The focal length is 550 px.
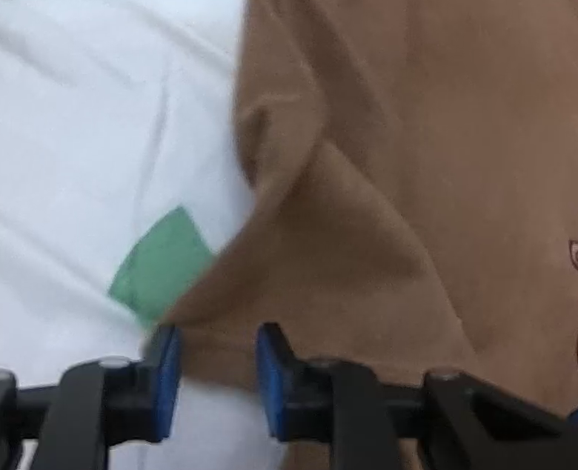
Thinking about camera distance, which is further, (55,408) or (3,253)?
(3,253)

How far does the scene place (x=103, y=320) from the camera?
181mm

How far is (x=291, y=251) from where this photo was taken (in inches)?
7.35

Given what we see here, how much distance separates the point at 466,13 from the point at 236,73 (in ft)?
0.438

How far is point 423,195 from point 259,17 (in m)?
0.100

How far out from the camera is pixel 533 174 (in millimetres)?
263

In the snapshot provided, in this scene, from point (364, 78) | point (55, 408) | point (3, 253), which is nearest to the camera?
point (55, 408)

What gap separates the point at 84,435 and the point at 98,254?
11.6 centimetres

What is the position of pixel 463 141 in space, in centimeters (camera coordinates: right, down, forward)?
(8.1, -4.2, 24.4)

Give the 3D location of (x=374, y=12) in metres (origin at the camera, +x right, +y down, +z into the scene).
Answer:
(0.039, -0.094, 0.222)

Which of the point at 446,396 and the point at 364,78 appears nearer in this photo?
the point at 446,396

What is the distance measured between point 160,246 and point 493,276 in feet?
0.498

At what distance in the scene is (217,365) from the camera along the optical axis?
186 mm

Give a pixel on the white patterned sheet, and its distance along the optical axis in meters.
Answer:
(15, 147), 0.171 meters

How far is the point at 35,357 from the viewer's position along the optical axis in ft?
0.568

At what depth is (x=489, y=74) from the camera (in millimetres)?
256

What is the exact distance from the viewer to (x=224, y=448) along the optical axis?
0.192 m

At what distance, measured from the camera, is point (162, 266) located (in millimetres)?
188
